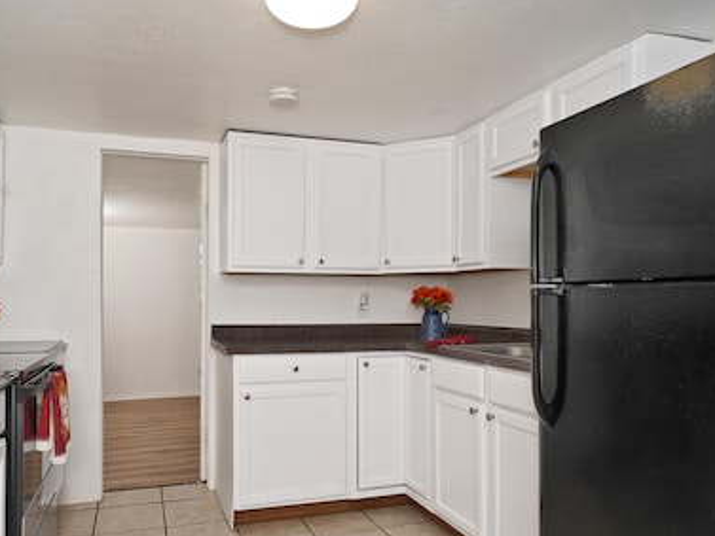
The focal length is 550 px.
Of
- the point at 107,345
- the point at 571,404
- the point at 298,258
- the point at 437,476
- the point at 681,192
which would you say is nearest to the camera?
the point at 681,192

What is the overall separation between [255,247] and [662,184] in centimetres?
212

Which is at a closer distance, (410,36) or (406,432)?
(410,36)

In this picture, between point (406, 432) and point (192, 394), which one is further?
point (192, 394)

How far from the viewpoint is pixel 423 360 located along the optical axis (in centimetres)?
282

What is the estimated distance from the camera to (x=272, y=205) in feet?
10.2

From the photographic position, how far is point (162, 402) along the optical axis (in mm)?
5798

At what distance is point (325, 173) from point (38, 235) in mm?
1649

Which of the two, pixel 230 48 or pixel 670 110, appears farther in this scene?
pixel 230 48

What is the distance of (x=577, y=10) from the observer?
1.96 m

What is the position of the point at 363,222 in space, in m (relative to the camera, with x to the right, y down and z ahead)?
(0.02, -0.26, 3.34)

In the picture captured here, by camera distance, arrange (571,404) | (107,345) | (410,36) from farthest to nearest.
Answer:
1. (107,345)
2. (410,36)
3. (571,404)

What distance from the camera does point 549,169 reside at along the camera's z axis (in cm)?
177

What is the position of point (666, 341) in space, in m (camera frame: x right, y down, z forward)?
(0.72, 0.18, 1.35)

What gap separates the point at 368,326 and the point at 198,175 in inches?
68.2

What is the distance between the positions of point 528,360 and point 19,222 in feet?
8.88

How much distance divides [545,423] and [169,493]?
237 centimetres

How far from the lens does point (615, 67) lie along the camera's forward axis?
220 centimetres

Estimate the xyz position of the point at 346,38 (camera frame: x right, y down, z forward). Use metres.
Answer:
(-0.05, -0.83, 2.09)

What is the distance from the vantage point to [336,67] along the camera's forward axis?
7.65 ft

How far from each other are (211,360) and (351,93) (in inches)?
69.2

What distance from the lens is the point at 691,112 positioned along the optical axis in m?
1.33

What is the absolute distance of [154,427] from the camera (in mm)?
4641
